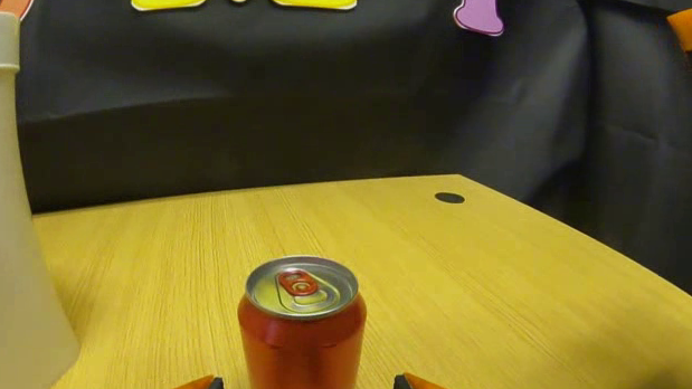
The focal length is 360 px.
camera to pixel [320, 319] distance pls about 5.4 in
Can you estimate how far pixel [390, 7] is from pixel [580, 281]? about 21.9 in
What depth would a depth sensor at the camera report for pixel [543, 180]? about 30.3 in
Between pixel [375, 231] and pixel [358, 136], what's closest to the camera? pixel [375, 231]
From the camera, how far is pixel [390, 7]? about 21.6 in
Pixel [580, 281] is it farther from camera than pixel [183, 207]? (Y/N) N
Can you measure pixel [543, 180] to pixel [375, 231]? about 21.8 in
